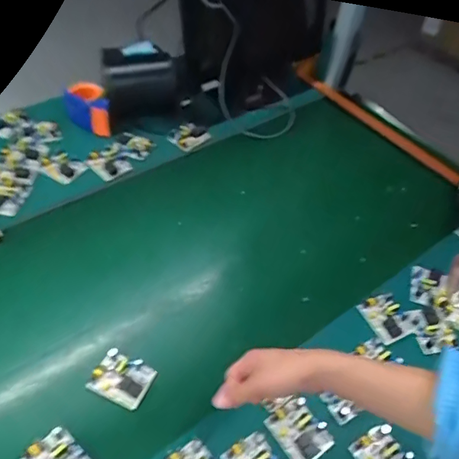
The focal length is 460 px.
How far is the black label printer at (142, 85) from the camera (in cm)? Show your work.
Edge pixels: (102, 79), (183, 80)
True span ≈ 19.0 cm
Apparent span = √((183 - 102)² + (80 - 79)²) = 81 px
Distance = focal length × true span / apparent span = 460 × 19.0 / 81 = 107.9 cm
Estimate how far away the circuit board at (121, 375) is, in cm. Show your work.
Edge pixels: (95, 366), (146, 393)
True span ≈ 8.7 cm
Apparent span = √((146 - 95)² + (393 - 366)²) = 58 px
Distance = focal length × true span / apparent span = 460 × 8.7 / 58 = 69.0 cm
